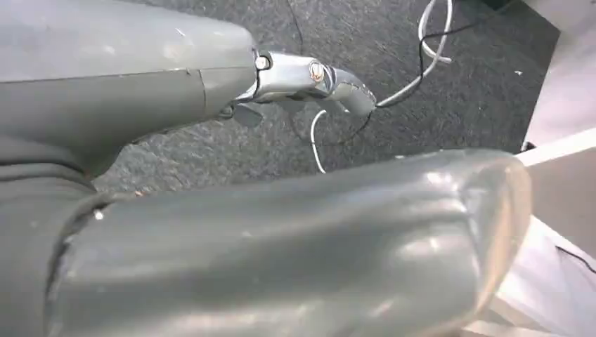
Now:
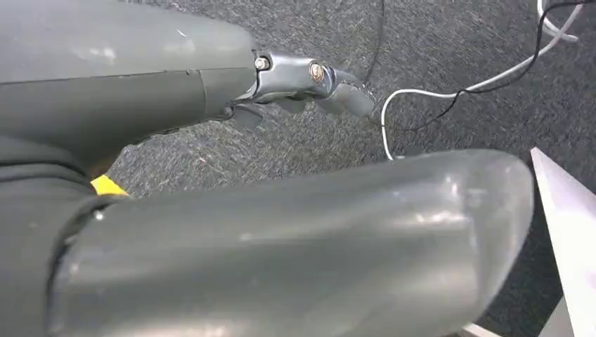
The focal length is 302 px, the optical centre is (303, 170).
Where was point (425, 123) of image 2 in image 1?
[350, 137]
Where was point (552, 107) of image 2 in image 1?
[449, 116]
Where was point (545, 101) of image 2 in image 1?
[443, 111]
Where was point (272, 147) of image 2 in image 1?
[210, 173]
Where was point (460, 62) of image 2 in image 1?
[373, 83]
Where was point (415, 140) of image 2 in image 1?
[343, 152]
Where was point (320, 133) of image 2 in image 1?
[256, 155]
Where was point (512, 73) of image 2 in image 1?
[415, 89]
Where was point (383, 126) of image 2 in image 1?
[313, 143]
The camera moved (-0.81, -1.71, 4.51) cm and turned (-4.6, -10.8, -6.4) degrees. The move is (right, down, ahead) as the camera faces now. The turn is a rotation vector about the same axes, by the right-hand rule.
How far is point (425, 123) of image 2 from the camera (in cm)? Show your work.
Same point in image 1: (350, 137)
Lens distortion: small
With the camera's turn undone = (350, 137) rotated by (4.6, 10.8, 6.4) degrees = (417, 119)
Parallax in x = 417 - 425 = -8 px, too small to triangulate
Depth ≈ 80.1 cm
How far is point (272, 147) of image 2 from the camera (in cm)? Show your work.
Same point in image 1: (210, 173)
Lens distortion: small
With the camera's turn undone = (210, 173) rotated by (4.6, 10.8, 6.4) degrees = (271, 142)
Parallax in y = 142 - 147 = -5 px, too small to triangulate
Depth ≈ 77.8 cm
